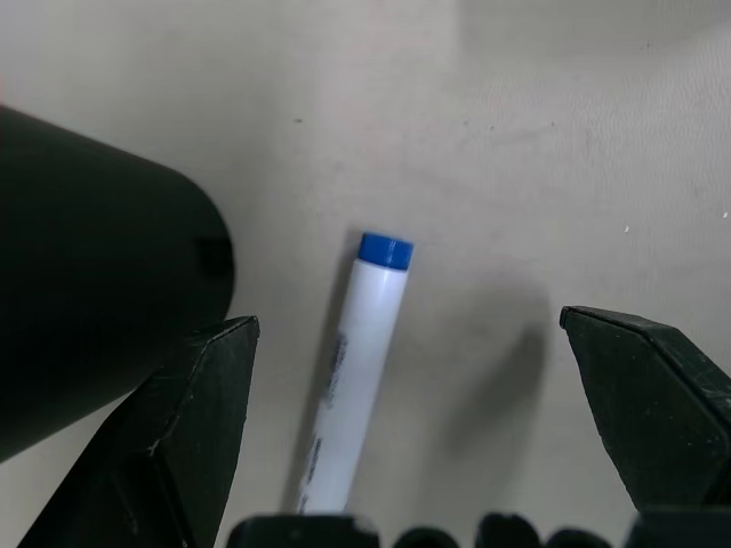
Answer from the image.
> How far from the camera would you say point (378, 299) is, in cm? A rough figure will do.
It's 11 centimeters away.
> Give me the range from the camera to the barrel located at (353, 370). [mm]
Somewhere near 109 millimeters.
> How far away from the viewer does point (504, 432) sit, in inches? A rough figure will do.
It's 5 inches away.
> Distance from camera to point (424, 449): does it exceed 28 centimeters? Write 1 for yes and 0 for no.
0
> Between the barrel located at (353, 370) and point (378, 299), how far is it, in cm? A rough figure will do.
Roughly 2 centimeters in a straight line.
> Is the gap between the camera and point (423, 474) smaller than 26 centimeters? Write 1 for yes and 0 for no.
1
